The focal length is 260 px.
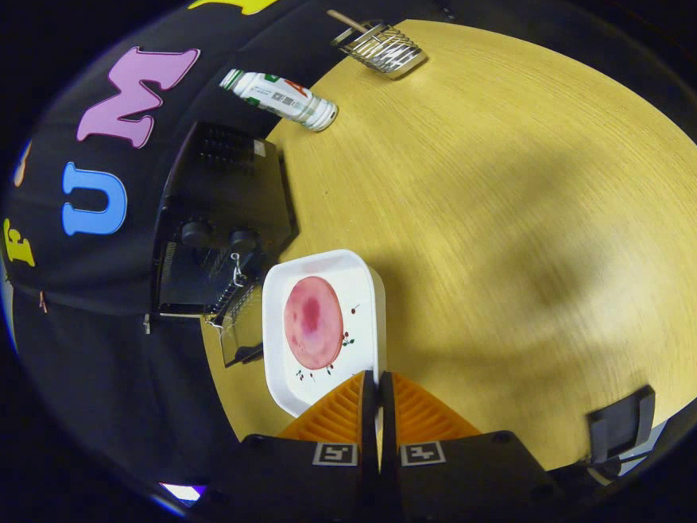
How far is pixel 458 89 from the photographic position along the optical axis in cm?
20.2

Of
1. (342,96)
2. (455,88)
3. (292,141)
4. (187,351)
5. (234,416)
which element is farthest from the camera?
(187,351)

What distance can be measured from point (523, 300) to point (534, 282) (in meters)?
0.017

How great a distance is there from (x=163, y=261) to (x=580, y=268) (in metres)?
0.444

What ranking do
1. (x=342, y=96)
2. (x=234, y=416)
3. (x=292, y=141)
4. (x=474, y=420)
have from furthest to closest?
1. (x=234, y=416)
2. (x=292, y=141)
3. (x=342, y=96)
4. (x=474, y=420)

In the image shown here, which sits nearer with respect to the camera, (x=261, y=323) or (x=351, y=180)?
(x=351, y=180)

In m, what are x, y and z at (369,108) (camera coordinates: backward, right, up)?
(-0.298, 0.021, 0.240)

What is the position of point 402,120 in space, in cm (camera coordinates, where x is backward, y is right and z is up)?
(-25.4, 5.6, 18.7)

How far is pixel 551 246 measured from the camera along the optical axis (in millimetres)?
142

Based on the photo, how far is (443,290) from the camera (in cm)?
20.3

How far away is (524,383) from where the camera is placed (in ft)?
0.461

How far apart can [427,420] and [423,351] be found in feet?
0.438

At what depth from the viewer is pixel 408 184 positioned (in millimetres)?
240

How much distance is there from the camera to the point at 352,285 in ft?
0.601

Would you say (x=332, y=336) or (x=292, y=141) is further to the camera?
(x=292, y=141)

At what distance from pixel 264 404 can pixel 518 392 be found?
45.7 cm

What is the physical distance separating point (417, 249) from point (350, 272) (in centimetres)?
7.5

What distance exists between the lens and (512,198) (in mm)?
165

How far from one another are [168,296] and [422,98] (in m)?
0.576

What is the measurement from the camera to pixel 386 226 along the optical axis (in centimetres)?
25.5

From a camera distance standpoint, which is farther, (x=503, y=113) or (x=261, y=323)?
(x=261, y=323)

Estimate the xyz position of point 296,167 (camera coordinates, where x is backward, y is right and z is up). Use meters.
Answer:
(-0.413, -0.092, 0.183)

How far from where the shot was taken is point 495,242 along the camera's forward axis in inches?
6.86
